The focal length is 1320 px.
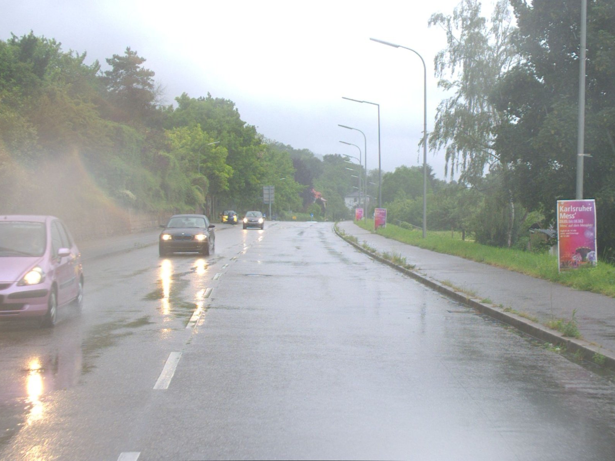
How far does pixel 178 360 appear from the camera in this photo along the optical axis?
46.2 feet

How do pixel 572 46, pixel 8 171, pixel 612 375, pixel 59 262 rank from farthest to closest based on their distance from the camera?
pixel 572 46 > pixel 8 171 > pixel 59 262 > pixel 612 375

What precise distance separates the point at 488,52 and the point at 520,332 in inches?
2295

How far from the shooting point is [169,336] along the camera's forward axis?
16152mm

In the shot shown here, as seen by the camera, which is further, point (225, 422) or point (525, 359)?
point (525, 359)

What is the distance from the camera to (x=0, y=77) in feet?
152

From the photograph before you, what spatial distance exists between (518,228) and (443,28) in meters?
12.4

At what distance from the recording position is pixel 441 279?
2861 centimetres

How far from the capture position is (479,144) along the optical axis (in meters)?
74.5

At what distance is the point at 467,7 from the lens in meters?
76.4

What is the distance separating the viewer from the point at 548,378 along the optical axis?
12.7 m

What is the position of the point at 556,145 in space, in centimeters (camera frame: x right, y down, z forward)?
(760, -260, 4034)

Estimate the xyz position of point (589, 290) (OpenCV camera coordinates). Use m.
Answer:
(5.09, 1.08, 23.91)

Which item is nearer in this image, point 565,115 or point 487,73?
point 565,115

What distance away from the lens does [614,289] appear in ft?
75.4

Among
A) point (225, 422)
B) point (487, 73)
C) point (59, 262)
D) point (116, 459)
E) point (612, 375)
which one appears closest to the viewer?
point (116, 459)

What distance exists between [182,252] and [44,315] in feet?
95.8

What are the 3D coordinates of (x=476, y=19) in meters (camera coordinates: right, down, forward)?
(9.60, -11.98, 75.23)

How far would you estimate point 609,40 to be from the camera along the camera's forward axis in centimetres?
4112

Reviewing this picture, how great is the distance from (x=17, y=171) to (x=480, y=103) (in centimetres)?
3967

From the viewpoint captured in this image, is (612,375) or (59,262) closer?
(612,375)

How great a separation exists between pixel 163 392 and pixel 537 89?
34.8m

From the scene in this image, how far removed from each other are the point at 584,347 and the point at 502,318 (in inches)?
211
